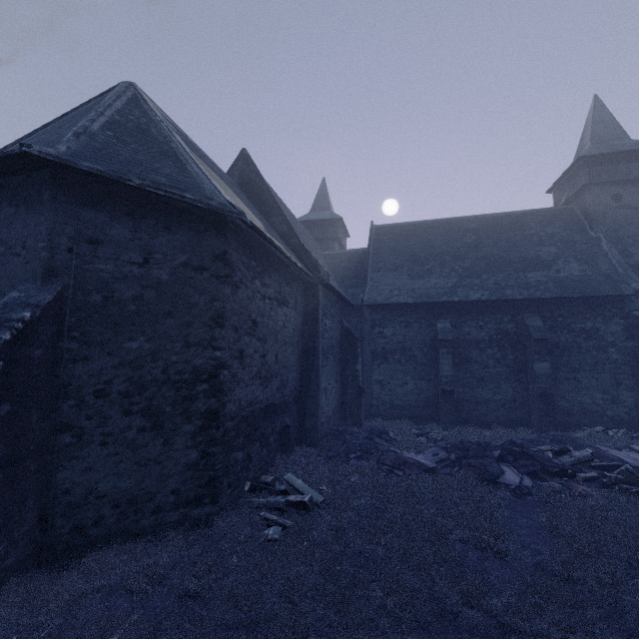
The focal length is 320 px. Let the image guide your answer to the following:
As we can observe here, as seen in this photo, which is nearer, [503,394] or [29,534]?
[29,534]

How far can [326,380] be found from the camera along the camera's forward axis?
14.0 metres

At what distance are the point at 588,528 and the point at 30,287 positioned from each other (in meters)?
11.9

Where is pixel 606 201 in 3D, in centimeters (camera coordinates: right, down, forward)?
(1642, -677, 1828)

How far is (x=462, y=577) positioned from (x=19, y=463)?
7.18 m

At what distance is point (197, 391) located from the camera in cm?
700

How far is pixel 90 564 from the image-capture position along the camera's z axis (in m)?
5.34

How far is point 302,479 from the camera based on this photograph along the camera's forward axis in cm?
927

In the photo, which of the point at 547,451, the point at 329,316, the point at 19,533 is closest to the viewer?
the point at 19,533

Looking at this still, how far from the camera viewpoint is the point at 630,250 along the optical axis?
17734 mm

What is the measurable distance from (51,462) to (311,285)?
9.76 meters

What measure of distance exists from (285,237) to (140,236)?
7.87 metres

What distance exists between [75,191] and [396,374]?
52.6 ft

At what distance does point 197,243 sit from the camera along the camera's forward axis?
731 cm

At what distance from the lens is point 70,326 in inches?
232

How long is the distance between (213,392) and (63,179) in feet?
16.7

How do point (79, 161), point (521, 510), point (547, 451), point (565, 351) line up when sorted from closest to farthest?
point (79, 161) < point (521, 510) < point (547, 451) < point (565, 351)

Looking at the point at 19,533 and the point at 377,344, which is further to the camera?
the point at 377,344

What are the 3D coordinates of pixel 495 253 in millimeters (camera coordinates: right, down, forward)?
(10514, -3961, 19062)

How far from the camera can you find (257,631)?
4273 millimetres

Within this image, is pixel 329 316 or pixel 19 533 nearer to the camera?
pixel 19 533

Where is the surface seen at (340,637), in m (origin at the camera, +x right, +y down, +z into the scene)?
(0.27, 4.06, 4.07)

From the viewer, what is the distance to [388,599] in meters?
4.71
